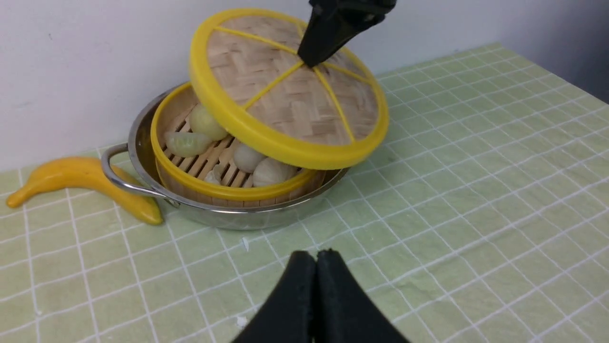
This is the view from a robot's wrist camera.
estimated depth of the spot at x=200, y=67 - 371 mm.
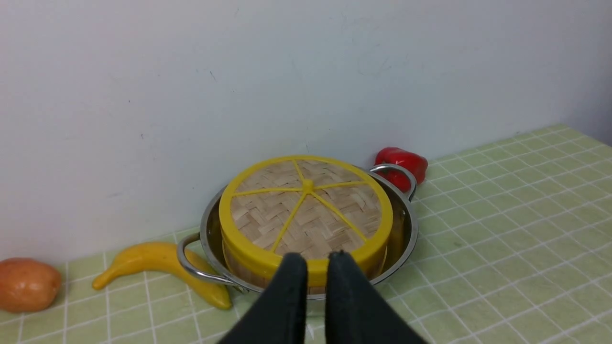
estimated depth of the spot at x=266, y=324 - 79 mm.
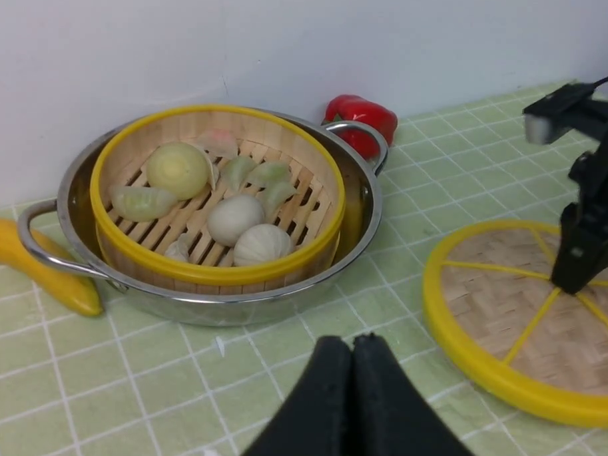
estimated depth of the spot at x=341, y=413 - 86 mm.
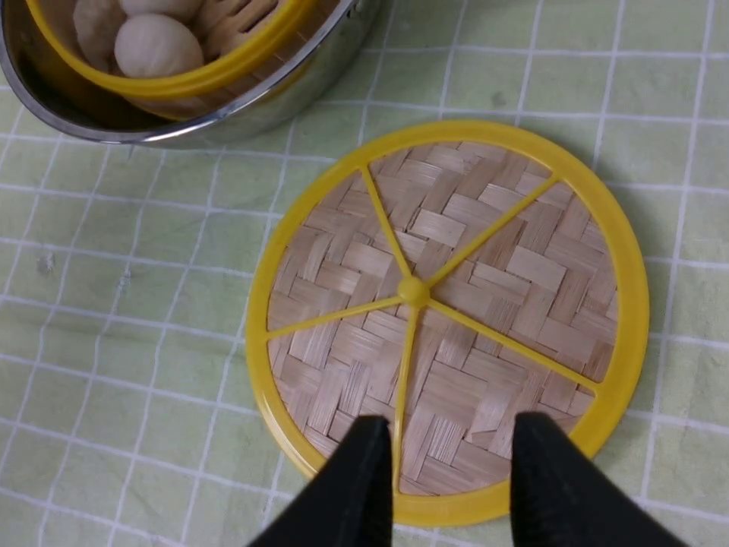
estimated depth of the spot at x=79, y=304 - 495 mm.
